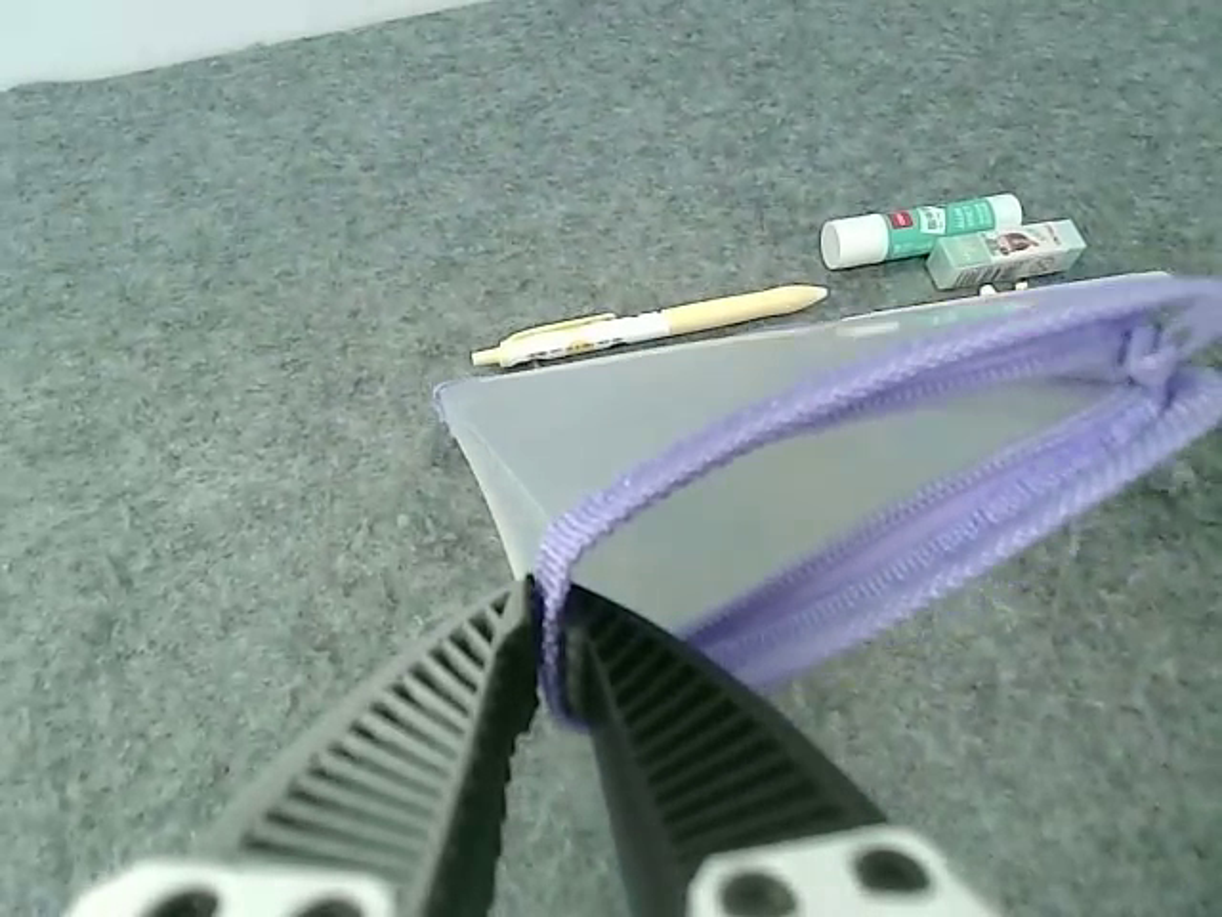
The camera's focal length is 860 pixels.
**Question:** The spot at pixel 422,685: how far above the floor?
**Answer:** 167 mm

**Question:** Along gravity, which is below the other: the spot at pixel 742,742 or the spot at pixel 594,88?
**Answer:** the spot at pixel 594,88

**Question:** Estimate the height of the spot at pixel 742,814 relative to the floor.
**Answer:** 181 mm

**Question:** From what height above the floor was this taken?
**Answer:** 271 mm

